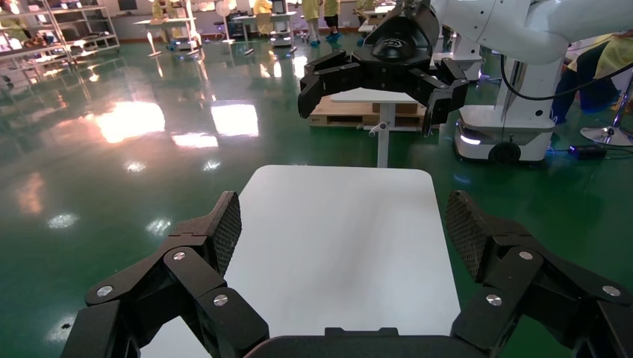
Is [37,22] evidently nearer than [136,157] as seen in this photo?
No

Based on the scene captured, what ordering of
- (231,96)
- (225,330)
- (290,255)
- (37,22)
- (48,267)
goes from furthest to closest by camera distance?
(37,22) > (231,96) > (48,267) > (290,255) > (225,330)

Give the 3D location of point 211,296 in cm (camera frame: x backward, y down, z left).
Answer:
(-8.8, 3.1, 2.9)

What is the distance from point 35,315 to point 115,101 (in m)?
2.706

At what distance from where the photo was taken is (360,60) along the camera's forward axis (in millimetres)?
318

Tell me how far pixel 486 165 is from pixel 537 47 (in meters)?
1.765

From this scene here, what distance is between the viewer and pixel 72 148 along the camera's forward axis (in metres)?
2.661

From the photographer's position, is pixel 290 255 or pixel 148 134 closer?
pixel 290 255

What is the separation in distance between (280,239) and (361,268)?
0.201m

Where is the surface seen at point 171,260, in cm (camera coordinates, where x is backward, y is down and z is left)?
(-10.4, 2.5, 4.7)

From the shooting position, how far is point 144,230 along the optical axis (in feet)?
6.139

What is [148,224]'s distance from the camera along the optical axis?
6.290 feet

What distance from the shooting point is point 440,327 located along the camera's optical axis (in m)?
0.605

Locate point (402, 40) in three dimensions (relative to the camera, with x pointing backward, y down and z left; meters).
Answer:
(-0.313, -0.138, -0.083)

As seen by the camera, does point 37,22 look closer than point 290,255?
No

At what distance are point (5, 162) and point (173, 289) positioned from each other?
11.017ft

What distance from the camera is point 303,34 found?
520.0 cm

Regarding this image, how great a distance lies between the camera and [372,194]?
36.84 inches

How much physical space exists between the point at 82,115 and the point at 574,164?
420.1cm

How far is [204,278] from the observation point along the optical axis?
96 mm

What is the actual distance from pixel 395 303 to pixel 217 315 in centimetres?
62.3

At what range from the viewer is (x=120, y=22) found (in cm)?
564.3

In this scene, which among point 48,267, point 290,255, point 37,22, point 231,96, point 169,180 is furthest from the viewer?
point 37,22
